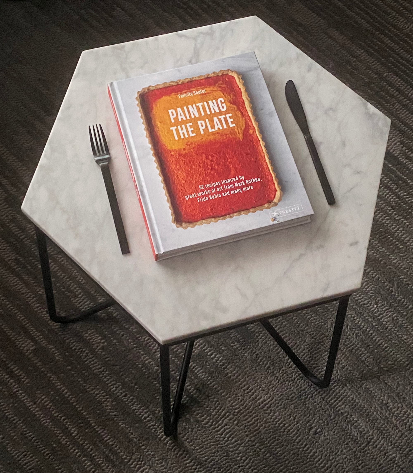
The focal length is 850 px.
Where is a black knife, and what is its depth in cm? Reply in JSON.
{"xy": [308, 137], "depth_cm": 116.3}
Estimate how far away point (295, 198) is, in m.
1.099
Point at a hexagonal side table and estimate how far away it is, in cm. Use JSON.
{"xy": [226, 266], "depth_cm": 108.9}
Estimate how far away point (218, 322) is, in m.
1.064
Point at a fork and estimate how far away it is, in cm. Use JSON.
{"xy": [109, 183], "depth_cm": 112.1}
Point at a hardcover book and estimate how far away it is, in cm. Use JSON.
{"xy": [207, 154], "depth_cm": 110.8}
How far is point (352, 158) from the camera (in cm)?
116.1
